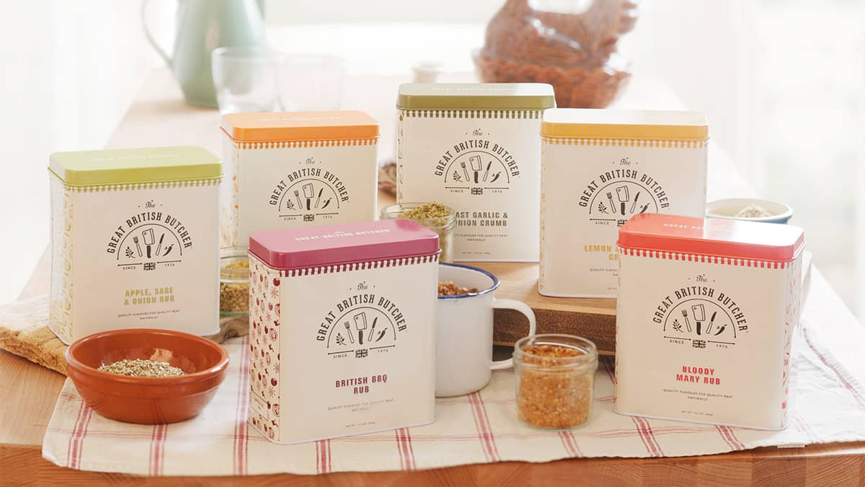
(1) The cream metal tin at pixel x=342, y=330: how wide? Answer in centimeters. Return JSON.
Solution: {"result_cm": 11.1}
(2) Not the length, the width: how wide is the white enamel mug at pixel x=470, y=331? Answer in centimeters. Return JSON.
Solution: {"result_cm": 8.0}
(3) How wide does the hand have to open to take the glass jar with herb seasoning at pixel x=554, y=379? Answer in centimeters. Return JSON.
Solution: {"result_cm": 4.6}
(4) distance from camera to the pink lid tin at pixel x=342, y=244? Answer in centimeters. Return JSON.
Solution: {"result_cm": 96.8}
(5) Need depth of the green lid tin at pixel x=135, y=167 from the camera. Answer in centimeters. Return JSON.
Solution: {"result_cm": 104.6}
